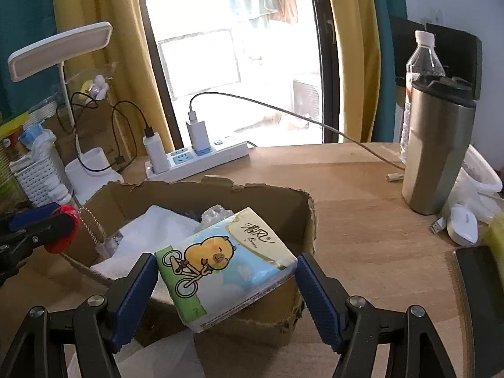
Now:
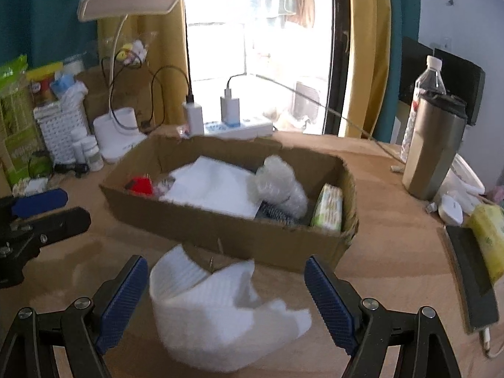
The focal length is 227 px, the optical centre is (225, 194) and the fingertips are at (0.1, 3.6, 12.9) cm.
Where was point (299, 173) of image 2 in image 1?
[260, 213]
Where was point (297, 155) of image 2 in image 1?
[252, 194]
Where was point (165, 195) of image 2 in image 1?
[113, 255]
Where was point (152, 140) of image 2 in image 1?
[108, 189]
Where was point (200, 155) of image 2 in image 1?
[152, 203]
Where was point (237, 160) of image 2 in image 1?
[187, 206]
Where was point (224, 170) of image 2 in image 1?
[172, 221]
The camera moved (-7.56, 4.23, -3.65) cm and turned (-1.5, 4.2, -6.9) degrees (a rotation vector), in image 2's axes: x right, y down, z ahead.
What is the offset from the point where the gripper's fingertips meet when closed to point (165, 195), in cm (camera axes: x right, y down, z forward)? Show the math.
Same point in image 1: (113, 255)
Lens distortion: too large to triangulate
Estimated depth ≈ 24.1 cm
Right of the camera ≈ -6.6 cm
Down from the camera ≈ 0.1 cm
Offset = (right, down, depth) − fingertips = (-6.6, 0.1, 24.1) − (0.1, 3.6, 12.9) = (-6.7, -3.5, 11.2) cm
Is that point where the fingertips would close? no
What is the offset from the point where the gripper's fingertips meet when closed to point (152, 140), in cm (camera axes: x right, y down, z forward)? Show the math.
Same point in image 1: (108, 189)
Lens distortion: too large to triangulate
Estimated depth ≈ 30.9 cm
Right of the camera ≈ -10.6 cm
Down from the camera ≈ -7.8 cm
Offset = (right, down, depth) − fingertips = (-10.6, -7.8, 30.9) − (0.1, 3.6, 12.9) = (-10.7, -11.4, 18.0) cm
Is that point where the fingertips would close? no
